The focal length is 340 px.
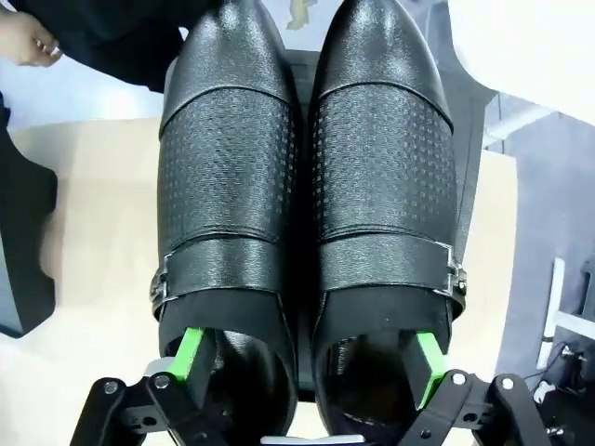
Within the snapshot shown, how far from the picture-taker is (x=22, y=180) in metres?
0.254

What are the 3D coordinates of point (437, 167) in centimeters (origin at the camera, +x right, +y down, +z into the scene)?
(5.6, -2.5, 12.6)

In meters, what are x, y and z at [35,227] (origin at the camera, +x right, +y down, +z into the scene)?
(-0.281, -0.003, 0.282)

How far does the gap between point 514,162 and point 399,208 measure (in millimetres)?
281

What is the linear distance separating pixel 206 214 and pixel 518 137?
1.402 m

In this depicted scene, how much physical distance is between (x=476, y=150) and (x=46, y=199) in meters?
0.410

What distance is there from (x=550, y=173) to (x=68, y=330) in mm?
1588

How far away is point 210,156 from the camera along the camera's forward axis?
124mm

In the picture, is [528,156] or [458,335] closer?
[458,335]

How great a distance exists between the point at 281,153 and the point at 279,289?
5.3 centimetres

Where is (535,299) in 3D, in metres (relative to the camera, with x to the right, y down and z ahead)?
(0.976, 0.288, 1.124)

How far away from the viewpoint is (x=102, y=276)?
311 millimetres

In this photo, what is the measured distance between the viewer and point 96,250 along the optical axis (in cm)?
31.2

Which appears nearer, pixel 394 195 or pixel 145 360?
pixel 394 195

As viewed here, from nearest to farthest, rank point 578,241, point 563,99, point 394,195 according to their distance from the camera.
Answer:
point 394,195, point 563,99, point 578,241

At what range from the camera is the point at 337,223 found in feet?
0.406

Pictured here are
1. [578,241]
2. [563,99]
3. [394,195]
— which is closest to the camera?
[394,195]

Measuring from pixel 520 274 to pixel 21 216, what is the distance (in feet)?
4.791

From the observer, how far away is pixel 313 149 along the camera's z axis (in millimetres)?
138

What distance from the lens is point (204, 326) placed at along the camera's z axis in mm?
111

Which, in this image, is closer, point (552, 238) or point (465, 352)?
point (465, 352)

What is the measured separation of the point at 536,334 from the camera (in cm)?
112.6

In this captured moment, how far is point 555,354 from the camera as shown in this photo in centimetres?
112.3
